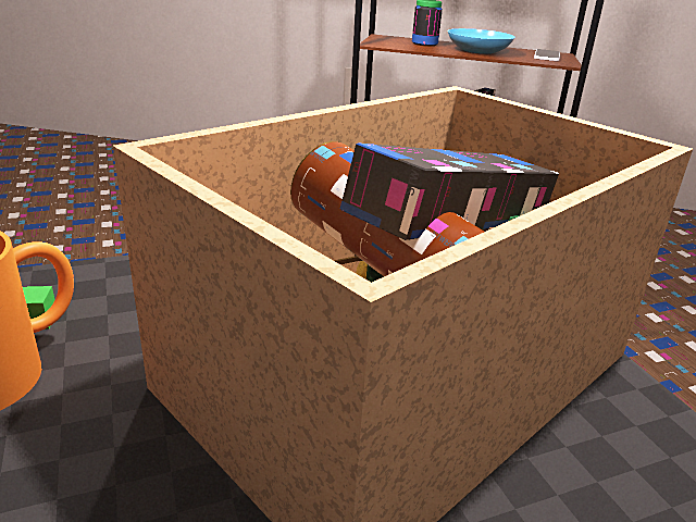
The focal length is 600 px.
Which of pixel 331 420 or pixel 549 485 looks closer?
pixel 331 420

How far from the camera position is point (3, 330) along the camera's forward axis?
1.220ft

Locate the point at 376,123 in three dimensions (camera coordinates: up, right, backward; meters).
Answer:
(0.104, 0.022, -0.450)

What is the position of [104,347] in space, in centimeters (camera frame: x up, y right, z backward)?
(-6.4, -17.9, -44.7)

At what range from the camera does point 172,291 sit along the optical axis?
0.33 meters

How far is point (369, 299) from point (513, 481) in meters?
0.21

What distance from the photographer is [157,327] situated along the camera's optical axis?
0.36m

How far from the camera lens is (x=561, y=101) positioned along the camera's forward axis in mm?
1823

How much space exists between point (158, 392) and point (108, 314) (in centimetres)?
11.8

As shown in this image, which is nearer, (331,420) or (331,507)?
(331,420)

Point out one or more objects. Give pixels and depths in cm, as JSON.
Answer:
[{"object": "box", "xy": [440, 187], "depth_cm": 31.0}]

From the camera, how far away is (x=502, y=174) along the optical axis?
14.18 inches

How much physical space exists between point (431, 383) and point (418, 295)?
54mm

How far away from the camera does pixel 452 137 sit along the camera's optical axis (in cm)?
51.9

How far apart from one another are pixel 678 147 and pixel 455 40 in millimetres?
1372

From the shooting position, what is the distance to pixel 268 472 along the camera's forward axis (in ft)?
1.01

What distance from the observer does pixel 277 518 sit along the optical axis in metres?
0.32

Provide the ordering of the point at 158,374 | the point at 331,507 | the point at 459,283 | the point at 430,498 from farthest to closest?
the point at 158,374 > the point at 430,498 > the point at 331,507 > the point at 459,283
